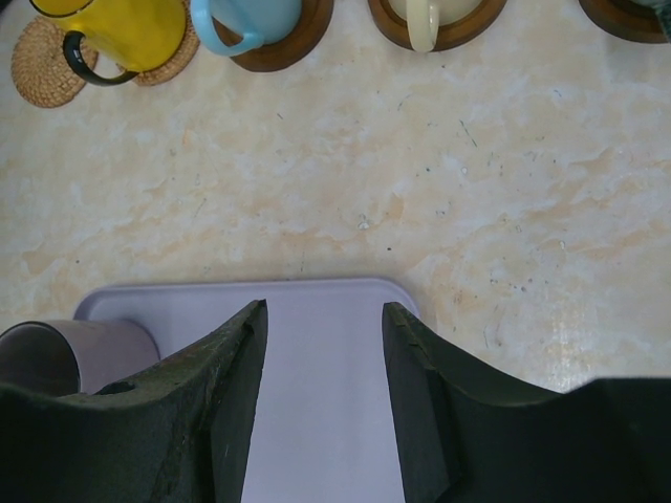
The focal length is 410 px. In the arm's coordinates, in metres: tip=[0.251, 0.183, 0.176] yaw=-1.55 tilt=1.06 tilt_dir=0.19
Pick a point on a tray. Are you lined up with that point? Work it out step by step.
Tray: at (322, 445)
Where the gripper would land, going straight down: (391, 317)
Gap right in the picture ≈ -0.053 m
Gap up in the picture ≈ -0.094 m
Picture right, in the arm's axes = (cos(yaw), sin(yaw)) = (cos(-1.55), sin(-1.55)) = (0.021, -1.000)
Picture up, in the arm's axes = (-sin(yaw), cos(yaw)) = (1.000, 0.021)
Move = gap right × picture right + gap up × picture up = -0.053 × (0.021, -1.000) + (-0.094) × (1.000, 0.021) = (-0.095, 0.051) m
Target = tip + move = (0.251, 0.183) + (-0.095, 0.051) = (0.156, 0.234) m
Distance to move = √((-0.095)² + 0.051²) = 0.108 m
Lined up (within 0.02 m)? 0.108 ≥ 0.02, so no
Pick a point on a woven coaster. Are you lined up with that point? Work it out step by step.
Woven coaster: at (45, 81)
Where the gripper would land, going straight down: (391, 317)
Gap right in the picture ≈ -0.341 m
Gap up in the picture ≈ 0.237 m
Picture right, in the arm's axes = (cos(yaw), sin(yaw)) = (cos(-1.55), sin(-1.55)) = (0.021, -1.000)
Picture up, in the arm's axes = (-sin(yaw), cos(yaw)) = (1.000, 0.021)
Move = gap right × picture right + gap up × picture up = -0.341 × (0.021, -1.000) + 0.237 × (1.000, 0.021) = (0.230, 0.346) m
Target = tip + move = (0.251, 0.183) + (0.230, 0.346) = (0.481, 0.529) m
Distance to move = √(0.230² + 0.346²) = 0.415 m
Lined up (within 0.02 m)? 0.415 ≥ 0.02, so no
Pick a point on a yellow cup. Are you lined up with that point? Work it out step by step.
Yellow cup: at (138, 31)
Where the gripper would land, going straight down: (391, 317)
Gap right in the picture ≈ -0.187 m
Gap up in the picture ≈ 0.226 m
Picture right, in the arm's axes = (cos(yaw), sin(yaw)) = (cos(-1.55), sin(-1.55)) = (0.021, -1.000)
Picture up, in the arm's axes = (-sin(yaw), cos(yaw)) = (1.000, 0.021)
Move = gap right × picture right + gap up × picture up = -0.187 × (0.021, -1.000) + 0.226 × (1.000, 0.021) = (0.222, 0.192) m
Target = tip + move = (0.251, 0.183) + (0.222, 0.192) = (0.473, 0.375) m
Distance to move = √(0.222² + 0.192²) = 0.294 m
Lined up (within 0.02 m)? 0.294 ≥ 0.02, so no
